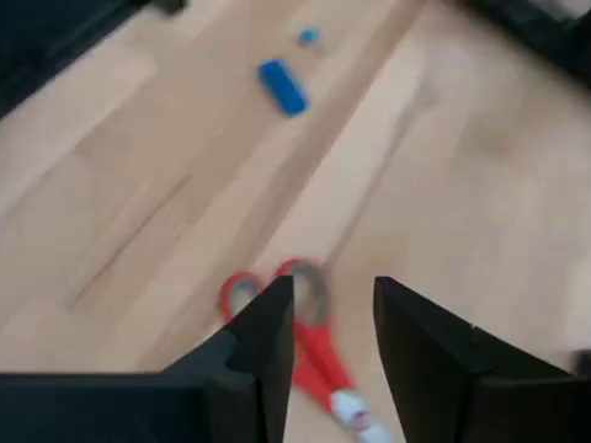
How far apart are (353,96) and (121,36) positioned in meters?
0.19

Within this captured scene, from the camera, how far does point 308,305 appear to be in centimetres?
25.9

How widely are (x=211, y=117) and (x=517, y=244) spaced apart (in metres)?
0.27

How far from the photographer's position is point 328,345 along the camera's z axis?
0.25 metres

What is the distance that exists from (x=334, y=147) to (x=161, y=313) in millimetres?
177

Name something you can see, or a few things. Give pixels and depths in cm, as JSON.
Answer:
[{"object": "scissor handles", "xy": [319, 336], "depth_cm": 25.2}]

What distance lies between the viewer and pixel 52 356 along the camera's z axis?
0.680 feet

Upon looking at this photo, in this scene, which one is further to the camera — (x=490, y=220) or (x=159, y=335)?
(x=490, y=220)

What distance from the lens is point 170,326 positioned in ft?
0.76

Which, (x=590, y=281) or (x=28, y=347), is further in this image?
(x=590, y=281)

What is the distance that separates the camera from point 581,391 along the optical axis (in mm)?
38

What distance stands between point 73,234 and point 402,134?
0.26 m

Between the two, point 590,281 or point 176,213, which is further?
point 590,281

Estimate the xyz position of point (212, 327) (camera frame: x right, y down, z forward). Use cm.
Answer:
(-5.0, 6.4, 23.7)

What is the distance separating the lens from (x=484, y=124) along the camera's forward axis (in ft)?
1.23

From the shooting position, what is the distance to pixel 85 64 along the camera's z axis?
27.7 centimetres

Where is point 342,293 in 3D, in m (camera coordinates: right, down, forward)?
(0.032, 0.049, 0.270)

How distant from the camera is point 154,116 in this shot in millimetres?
277
